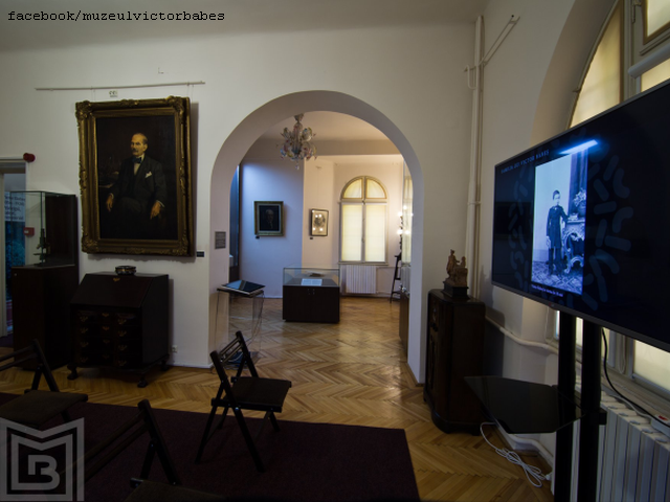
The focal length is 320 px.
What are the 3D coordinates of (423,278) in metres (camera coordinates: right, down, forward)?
(0.98, 0.31, 3.52)

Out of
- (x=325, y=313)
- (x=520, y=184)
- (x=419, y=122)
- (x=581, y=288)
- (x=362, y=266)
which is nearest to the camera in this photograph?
(x=581, y=288)

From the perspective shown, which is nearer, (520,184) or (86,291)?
(520,184)

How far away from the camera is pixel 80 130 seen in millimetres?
3996

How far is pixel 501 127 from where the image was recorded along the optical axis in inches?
113

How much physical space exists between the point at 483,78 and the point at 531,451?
349 centimetres

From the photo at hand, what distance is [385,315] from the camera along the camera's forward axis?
720 centimetres

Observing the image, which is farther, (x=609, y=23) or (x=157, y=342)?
(x=157, y=342)

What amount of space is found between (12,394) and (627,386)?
527 centimetres

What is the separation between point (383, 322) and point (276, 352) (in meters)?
2.65

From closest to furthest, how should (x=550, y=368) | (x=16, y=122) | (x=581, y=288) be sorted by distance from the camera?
(x=581, y=288) → (x=550, y=368) → (x=16, y=122)

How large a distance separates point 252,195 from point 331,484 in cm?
759

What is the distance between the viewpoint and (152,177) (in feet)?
12.8

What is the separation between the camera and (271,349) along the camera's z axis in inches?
188

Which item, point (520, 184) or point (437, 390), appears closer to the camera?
point (520, 184)

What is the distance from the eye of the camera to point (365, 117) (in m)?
4.10

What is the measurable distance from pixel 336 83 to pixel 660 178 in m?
3.41

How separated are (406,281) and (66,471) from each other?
171 inches

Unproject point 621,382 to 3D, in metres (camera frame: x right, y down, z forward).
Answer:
(1.57, 0.72, 1.73)

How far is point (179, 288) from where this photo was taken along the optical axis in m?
4.01

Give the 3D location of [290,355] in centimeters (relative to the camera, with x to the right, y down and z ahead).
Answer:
(-64, 151, 457)

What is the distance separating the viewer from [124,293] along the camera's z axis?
3594 mm

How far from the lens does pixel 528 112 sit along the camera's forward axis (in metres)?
2.43
